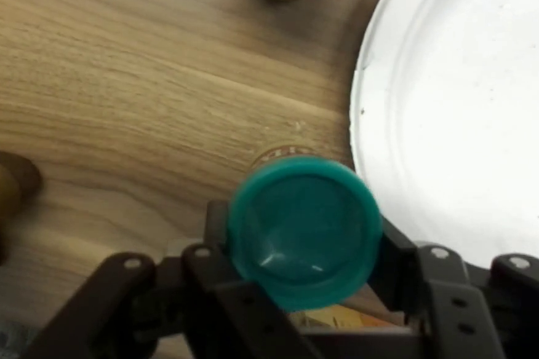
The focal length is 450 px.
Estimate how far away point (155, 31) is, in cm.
21.4
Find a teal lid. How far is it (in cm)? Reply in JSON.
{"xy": [303, 209], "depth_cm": 14.8}
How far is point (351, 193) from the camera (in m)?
0.143
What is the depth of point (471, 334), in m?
0.086
